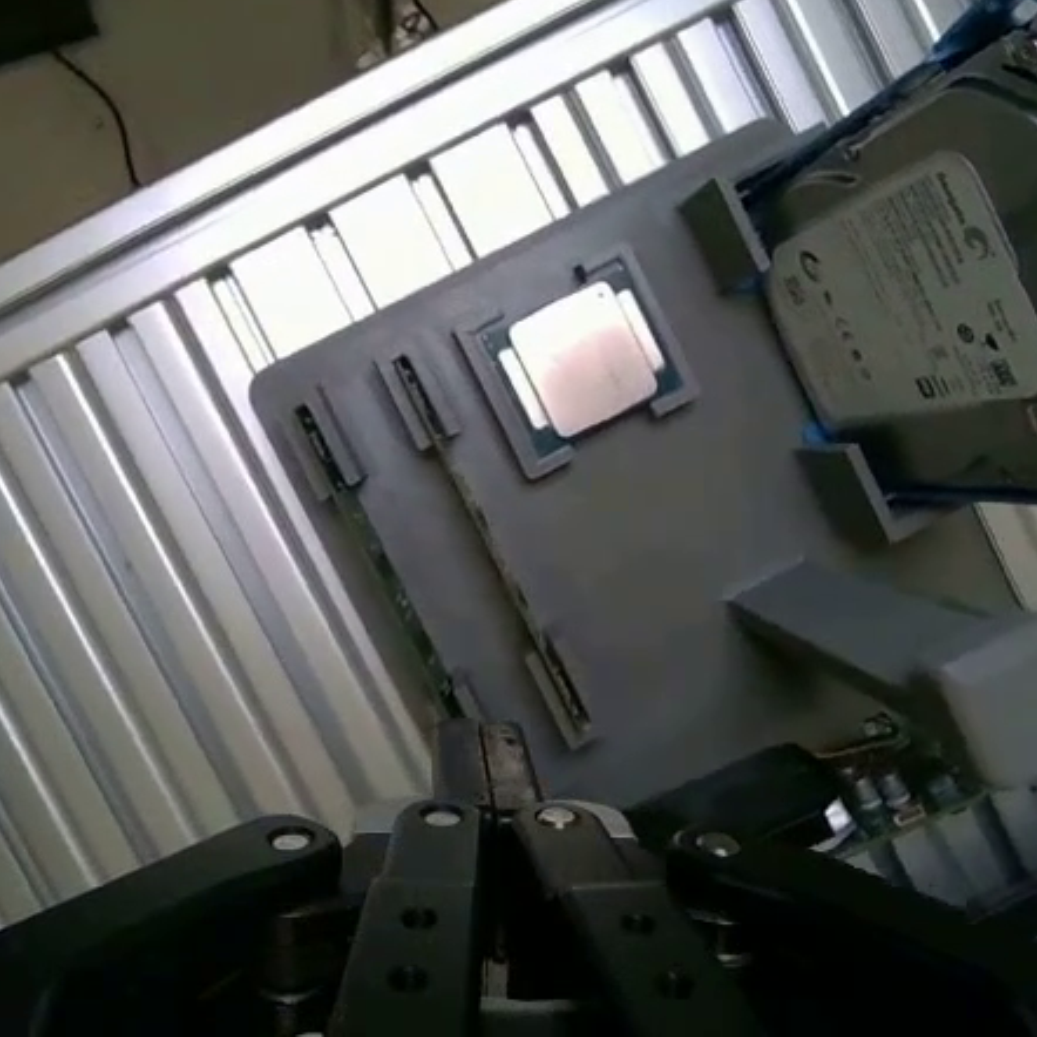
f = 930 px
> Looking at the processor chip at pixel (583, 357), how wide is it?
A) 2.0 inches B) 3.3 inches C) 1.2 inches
A)
